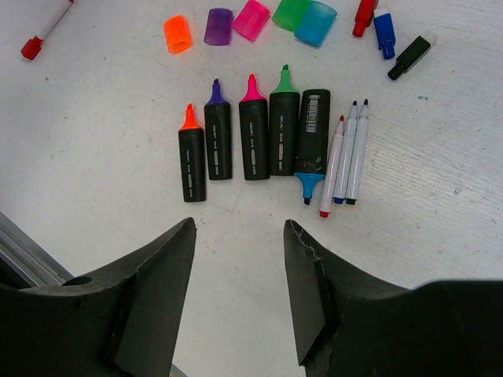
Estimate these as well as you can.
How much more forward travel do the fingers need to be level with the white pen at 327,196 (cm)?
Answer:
8.1 cm
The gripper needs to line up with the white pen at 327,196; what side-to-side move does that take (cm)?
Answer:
right by 7.0 cm
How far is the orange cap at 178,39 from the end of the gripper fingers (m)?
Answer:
0.251 m
